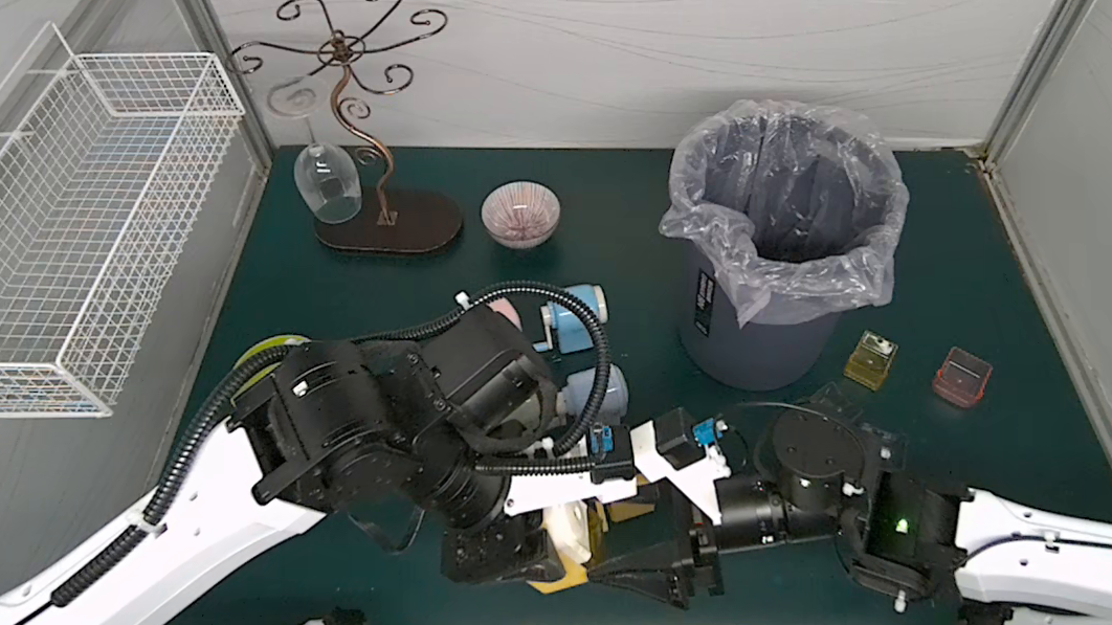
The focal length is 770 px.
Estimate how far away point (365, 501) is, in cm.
42.2
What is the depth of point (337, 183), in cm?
90.6
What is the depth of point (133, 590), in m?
0.385
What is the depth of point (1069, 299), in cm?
110.1
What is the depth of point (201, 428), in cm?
40.3
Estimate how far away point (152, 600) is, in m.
0.384
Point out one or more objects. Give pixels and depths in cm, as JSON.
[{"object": "yellow transparent shavings tray", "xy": [871, 359], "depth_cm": 99.5}, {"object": "red transparent shavings tray", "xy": [962, 379], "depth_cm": 97.5}, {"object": "grey trash bin", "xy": [763, 355], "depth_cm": 98.0}, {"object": "dark oval glass rack", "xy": [425, 223], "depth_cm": 113.3}, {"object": "striped ceramic bowl", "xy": [519, 214], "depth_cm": 113.5}, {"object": "hanging wine glass", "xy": [327, 181], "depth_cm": 91.4}]
